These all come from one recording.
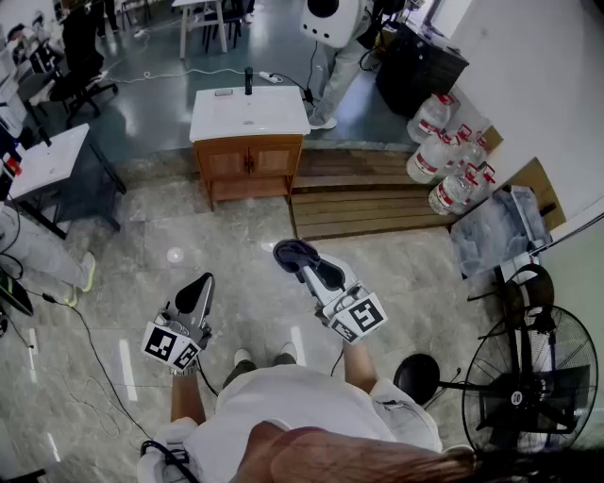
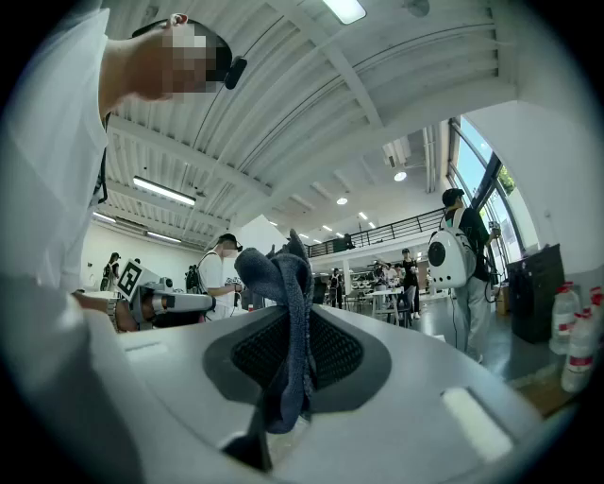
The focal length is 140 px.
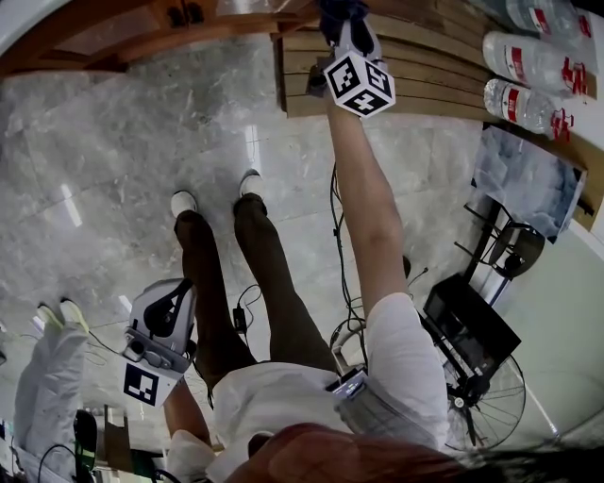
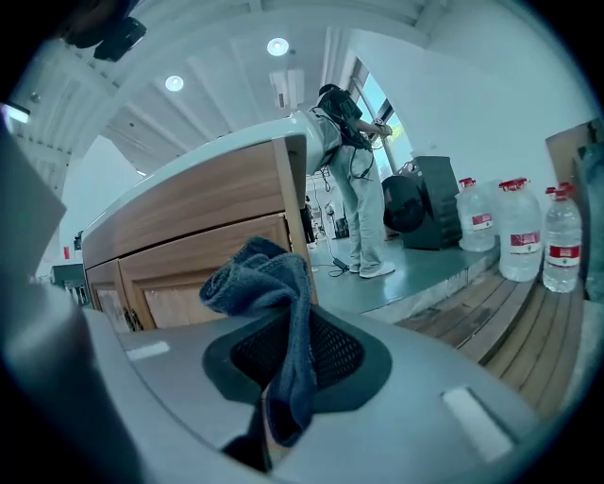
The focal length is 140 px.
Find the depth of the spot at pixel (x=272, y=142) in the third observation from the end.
approximately 165cm
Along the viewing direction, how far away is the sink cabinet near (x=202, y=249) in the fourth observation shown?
approximately 13cm
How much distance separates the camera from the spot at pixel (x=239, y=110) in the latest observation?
approximately 445cm
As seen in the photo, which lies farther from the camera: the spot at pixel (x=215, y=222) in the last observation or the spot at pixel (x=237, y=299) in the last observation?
the spot at pixel (x=215, y=222) in the last observation
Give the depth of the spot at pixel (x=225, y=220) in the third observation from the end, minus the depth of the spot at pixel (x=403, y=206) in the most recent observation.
230cm
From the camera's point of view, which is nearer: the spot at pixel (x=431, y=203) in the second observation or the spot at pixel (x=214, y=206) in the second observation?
the spot at pixel (x=214, y=206) in the second observation
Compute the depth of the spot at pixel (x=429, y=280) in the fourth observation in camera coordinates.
approximately 59cm
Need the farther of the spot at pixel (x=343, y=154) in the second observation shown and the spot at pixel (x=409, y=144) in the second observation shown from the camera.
the spot at pixel (x=409, y=144) in the second observation shown
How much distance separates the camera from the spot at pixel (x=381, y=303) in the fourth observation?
approximately 54cm
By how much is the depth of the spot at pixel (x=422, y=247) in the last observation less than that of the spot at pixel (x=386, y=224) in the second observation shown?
545cm
